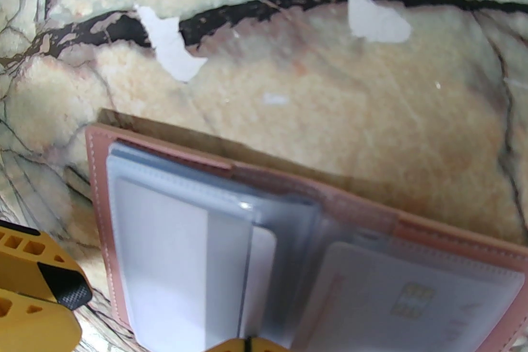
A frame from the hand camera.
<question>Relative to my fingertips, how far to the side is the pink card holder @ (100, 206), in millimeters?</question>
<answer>59 millimeters to the left.</answer>
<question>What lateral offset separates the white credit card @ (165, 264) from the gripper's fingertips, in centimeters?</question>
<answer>3.0 centimeters to the left.</answer>
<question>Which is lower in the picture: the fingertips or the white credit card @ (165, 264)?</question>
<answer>The fingertips.</answer>
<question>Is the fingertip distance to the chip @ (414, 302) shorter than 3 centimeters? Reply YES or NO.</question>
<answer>NO.</answer>
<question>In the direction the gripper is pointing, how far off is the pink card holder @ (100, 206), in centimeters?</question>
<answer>3.5 centimeters.</answer>
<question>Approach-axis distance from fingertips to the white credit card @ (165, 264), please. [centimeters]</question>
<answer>1.7 centimeters.</answer>
